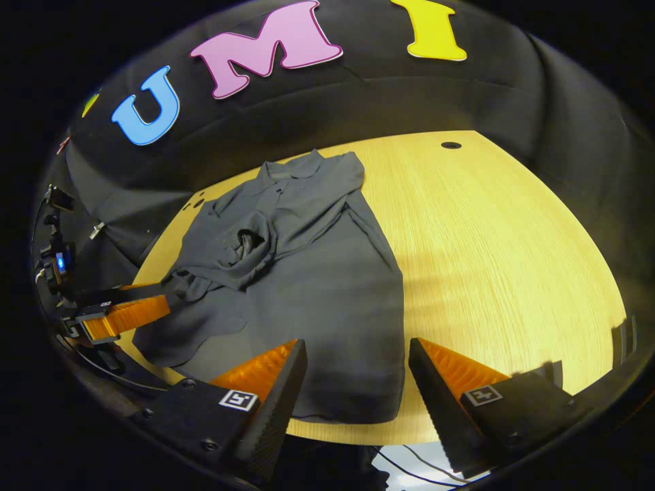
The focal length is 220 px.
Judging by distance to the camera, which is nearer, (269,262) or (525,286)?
(525,286)

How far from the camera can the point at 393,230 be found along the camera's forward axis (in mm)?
298

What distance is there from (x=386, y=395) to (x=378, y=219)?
0.268 m

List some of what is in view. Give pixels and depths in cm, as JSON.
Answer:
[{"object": "shirt", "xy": [321, 286], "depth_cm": 27.5}]

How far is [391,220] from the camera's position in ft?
1.029

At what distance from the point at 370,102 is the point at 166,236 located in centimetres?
78.3

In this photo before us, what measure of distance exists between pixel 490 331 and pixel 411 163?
40.6 cm

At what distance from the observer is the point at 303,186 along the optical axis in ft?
1.619

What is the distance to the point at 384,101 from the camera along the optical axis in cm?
45.5

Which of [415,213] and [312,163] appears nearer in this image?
[415,213]

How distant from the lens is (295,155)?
25.80 inches

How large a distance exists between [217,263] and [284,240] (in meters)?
0.132

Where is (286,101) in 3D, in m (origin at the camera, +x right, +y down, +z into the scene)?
(-0.121, -0.436, 0.463)

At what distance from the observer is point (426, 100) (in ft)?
1.405

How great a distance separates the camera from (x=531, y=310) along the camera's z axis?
14.3cm

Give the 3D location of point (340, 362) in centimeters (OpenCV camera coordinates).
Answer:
(1.1, 13.5, 19.5)

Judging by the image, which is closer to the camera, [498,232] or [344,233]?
[498,232]

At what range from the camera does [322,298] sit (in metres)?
0.261
